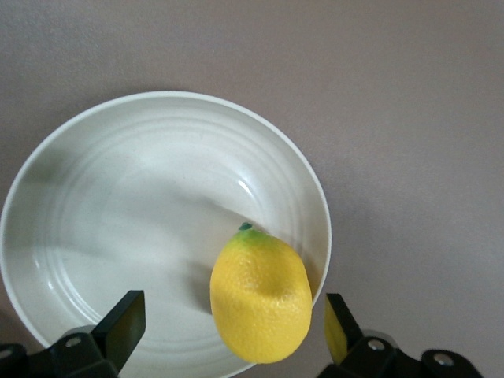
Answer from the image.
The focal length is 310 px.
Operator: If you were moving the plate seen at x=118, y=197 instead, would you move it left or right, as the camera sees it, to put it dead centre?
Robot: right
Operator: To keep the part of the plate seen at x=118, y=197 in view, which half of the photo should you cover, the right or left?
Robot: right
